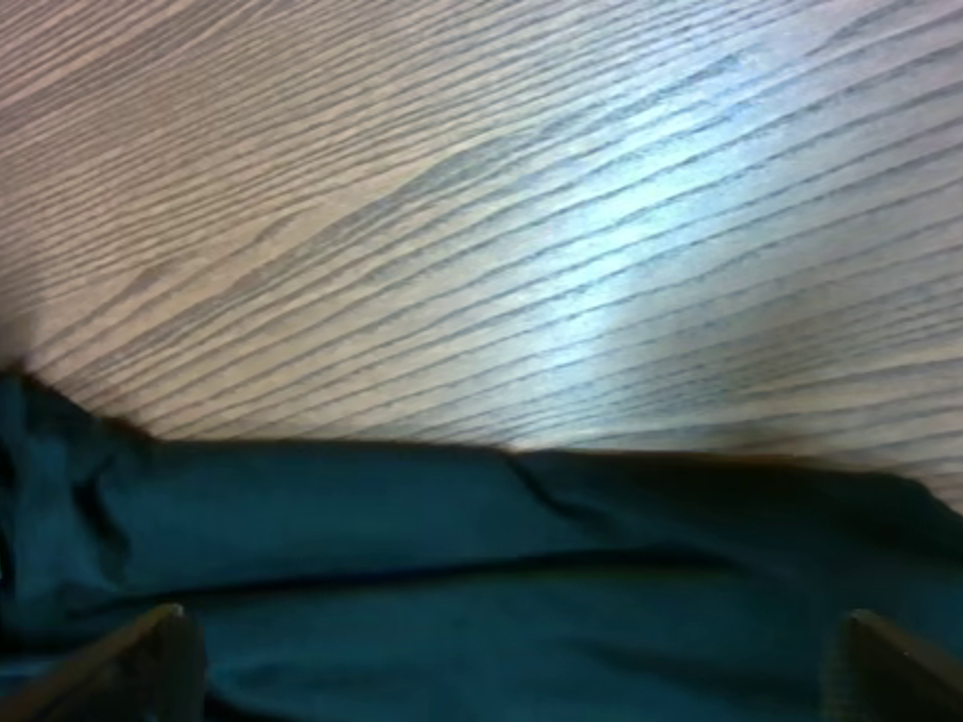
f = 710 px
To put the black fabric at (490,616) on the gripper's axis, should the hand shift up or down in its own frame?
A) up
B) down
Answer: B) down
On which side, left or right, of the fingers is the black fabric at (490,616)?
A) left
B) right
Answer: A) left
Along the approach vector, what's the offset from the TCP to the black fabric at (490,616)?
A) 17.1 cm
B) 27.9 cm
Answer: A) 17.1 cm
